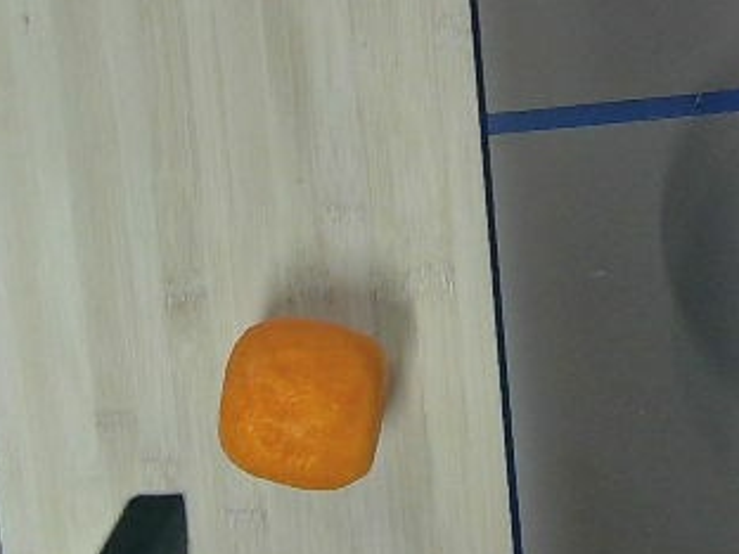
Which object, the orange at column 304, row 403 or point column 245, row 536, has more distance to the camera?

That would be point column 245, row 536.

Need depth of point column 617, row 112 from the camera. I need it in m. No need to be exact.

0.50 metres.

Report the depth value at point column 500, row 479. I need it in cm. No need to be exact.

54 centimetres, roughly.

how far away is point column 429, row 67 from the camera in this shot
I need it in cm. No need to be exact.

50 centimetres or so.

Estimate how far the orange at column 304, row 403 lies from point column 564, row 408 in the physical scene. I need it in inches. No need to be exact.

Around 5 inches.

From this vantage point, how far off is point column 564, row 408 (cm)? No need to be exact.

Depth: 53 centimetres.

